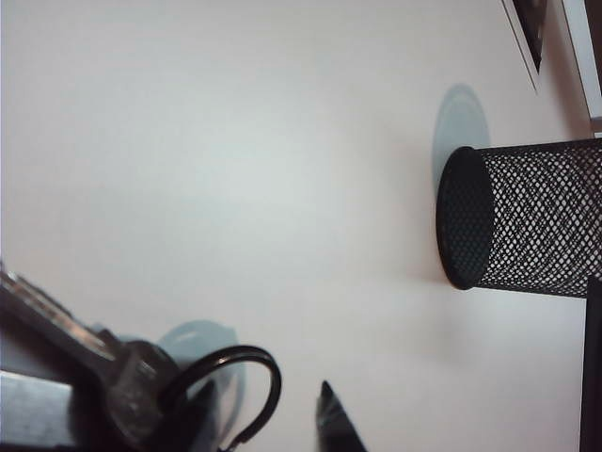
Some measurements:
Question: Which way is the keys at (118,391), left or right of the gripper jaws?
Answer: Left.

Question: How far off is the keys at (118,391) from whoever took this picture? Answer in m.
Answer: 0.094 m.

